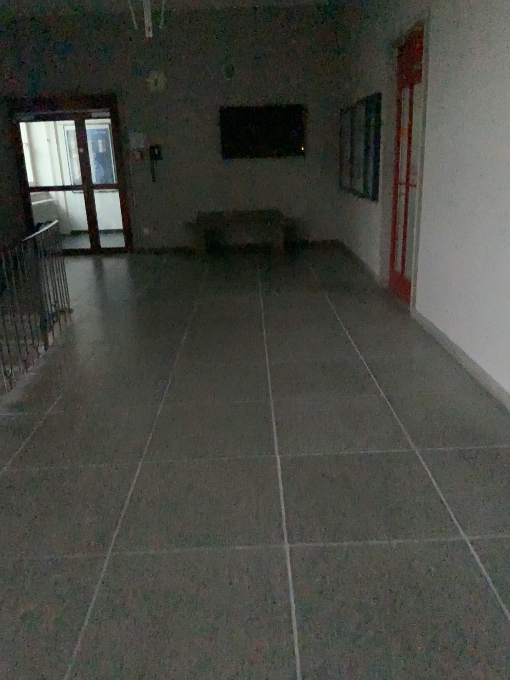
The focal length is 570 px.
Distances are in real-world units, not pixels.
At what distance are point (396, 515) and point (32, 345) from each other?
295 centimetres

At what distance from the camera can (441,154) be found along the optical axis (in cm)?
422

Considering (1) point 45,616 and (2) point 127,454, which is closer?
(1) point 45,616

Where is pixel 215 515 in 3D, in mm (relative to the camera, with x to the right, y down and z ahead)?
(-163, 772, 2391)

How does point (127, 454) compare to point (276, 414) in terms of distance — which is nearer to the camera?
point (127, 454)

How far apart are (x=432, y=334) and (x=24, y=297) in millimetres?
3120

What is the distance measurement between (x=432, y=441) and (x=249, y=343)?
1925mm

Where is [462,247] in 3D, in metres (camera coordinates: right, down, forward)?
(1.42, -0.58, 3.85)

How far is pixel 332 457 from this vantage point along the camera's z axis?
110 inches

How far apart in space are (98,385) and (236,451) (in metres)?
1.36

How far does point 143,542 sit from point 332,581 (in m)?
0.76

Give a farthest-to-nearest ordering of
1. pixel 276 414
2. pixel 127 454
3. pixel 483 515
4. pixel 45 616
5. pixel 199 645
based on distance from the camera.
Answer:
pixel 276 414 > pixel 127 454 > pixel 483 515 > pixel 45 616 > pixel 199 645

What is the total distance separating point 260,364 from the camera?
4055mm

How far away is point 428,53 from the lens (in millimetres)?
4496

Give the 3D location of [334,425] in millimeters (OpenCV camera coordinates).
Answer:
(444, 509, 3115)

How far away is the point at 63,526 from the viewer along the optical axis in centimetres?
237

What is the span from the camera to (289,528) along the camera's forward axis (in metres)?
2.29

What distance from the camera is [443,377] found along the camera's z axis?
3.67 meters

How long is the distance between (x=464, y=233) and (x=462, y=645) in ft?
9.03

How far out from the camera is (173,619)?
1.86 m

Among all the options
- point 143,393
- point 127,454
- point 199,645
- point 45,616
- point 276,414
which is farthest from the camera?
point 143,393

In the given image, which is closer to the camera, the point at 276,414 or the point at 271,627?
the point at 271,627

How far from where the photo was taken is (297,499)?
2.47 metres
